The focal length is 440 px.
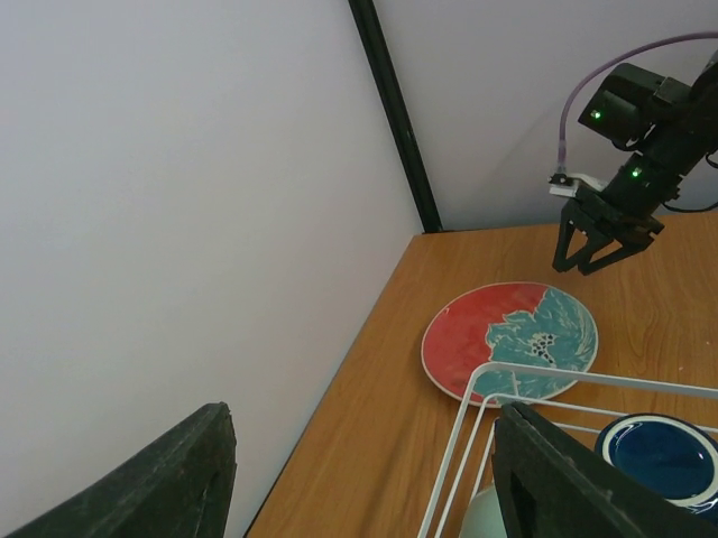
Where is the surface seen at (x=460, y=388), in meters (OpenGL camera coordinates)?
(0.127, -0.142, -0.528)

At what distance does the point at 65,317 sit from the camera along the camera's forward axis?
35.7cm

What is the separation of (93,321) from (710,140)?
589 mm

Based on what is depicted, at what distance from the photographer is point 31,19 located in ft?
1.120

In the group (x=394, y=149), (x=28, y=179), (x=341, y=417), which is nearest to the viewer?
(x=28, y=179)

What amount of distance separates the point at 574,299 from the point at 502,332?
101 millimetres

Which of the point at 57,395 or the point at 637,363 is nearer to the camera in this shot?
the point at 57,395

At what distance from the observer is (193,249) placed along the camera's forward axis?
462mm

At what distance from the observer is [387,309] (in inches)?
28.89

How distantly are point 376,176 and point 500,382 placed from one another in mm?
417

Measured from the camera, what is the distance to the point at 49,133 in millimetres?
350

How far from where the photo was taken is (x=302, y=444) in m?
0.573

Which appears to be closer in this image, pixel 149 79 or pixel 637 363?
pixel 149 79

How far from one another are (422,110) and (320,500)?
2.168 ft

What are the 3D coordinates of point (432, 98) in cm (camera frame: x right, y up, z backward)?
(13.9, 31.0, -78.7)

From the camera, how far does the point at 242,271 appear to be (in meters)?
0.518

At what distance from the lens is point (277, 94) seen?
57.1 centimetres

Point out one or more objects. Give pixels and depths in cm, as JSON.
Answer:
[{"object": "mug", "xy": [662, 454], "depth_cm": 31.1}, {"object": "red plate", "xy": [511, 340], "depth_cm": 57.2}]
